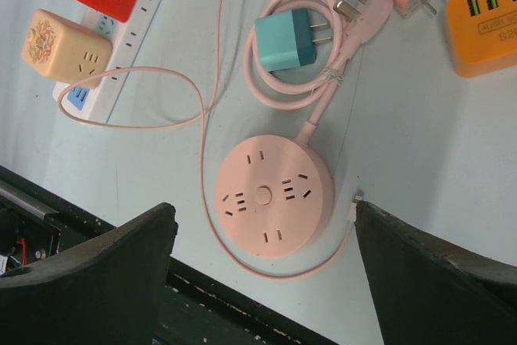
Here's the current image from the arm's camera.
If the white power strip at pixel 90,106 is the target, which direction of camera turn would correct the aim, right or left?
A) left B) right

A

Which way does the teal plug cube at pixel 284,38 slide in the picture if it's pulled toward the white power strip, right or left?
A) left B) right

A

Sorting the white power strip and the teal plug cube at pixel 284,38 by pixel row counted from the top, smallest first, which ends up first in the list: the white power strip or the teal plug cube at pixel 284,38?
A) the white power strip B) the teal plug cube

B

